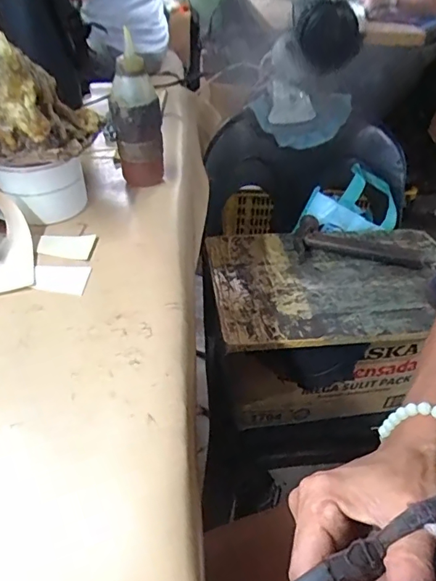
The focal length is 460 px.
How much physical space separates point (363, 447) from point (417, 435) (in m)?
0.54

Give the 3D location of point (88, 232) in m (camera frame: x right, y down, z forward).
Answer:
(-0.127, -0.056, 0.461)

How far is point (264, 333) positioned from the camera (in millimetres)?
564

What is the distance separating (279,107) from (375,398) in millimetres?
515

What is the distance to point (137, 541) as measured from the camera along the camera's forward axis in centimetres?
23.7

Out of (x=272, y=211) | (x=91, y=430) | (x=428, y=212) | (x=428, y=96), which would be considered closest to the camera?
(x=91, y=430)

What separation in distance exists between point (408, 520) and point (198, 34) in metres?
2.56

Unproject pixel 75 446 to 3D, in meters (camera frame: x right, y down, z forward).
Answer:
(-0.086, 0.095, 0.278)

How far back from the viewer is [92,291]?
1.298 ft

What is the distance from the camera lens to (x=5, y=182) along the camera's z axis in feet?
1.47

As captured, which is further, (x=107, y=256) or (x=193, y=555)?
(x=107, y=256)

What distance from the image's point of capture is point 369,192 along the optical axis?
81.8 centimetres

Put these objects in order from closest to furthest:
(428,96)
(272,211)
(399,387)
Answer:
(399,387)
(272,211)
(428,96)

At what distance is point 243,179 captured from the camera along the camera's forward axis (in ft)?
2.71

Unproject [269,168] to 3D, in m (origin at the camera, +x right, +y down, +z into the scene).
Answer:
(0.093, -0.217, 0.837)

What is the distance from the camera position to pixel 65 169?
451mm

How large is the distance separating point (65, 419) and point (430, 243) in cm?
67.1

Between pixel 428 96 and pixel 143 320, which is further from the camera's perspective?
pixel 428 96

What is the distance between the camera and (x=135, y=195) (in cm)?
52.5

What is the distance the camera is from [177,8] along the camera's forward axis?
2.14 m

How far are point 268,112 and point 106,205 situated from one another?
1.439 ft

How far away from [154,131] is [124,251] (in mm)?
141

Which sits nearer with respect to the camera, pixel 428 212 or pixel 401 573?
pixel 401 573
